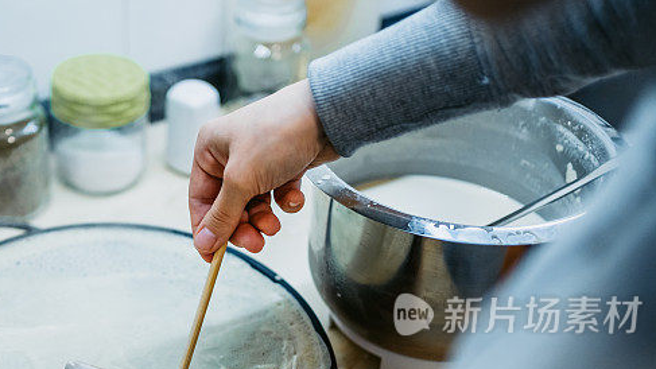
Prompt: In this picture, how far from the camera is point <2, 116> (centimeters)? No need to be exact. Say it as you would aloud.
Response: One hundred eleven centimetres.

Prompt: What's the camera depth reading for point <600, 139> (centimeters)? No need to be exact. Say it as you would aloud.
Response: One hundred centimetres.

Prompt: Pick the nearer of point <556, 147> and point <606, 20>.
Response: Point <606, 20>.

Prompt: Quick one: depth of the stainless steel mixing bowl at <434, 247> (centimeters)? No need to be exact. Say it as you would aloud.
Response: Ninety-three centimetres.

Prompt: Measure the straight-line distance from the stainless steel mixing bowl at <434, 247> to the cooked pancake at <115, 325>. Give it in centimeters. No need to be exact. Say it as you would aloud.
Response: Twenty-three centimetres.

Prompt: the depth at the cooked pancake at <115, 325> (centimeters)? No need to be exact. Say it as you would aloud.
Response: One hundred centimetres.

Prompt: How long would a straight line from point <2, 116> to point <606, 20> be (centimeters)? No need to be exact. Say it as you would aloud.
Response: Forty-eight centimetres.

